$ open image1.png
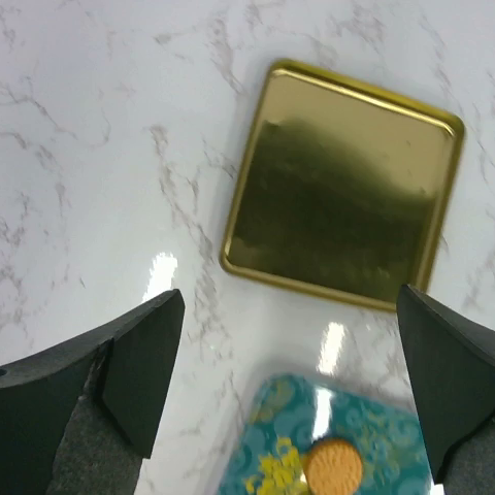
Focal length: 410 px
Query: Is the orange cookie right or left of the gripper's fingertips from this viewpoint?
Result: right
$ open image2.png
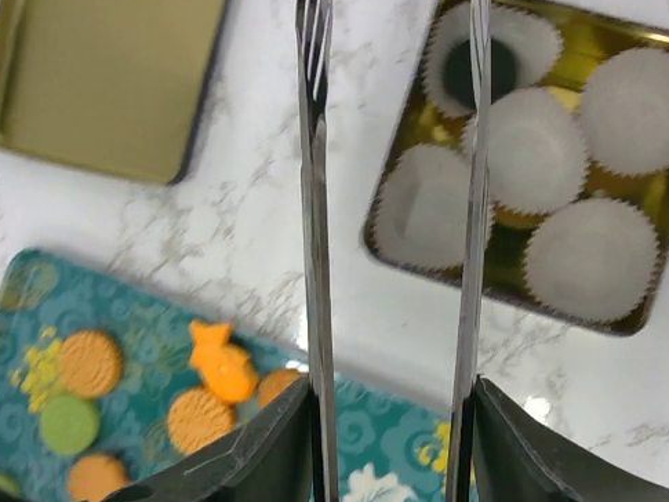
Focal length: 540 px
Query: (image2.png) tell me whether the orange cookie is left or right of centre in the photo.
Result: left
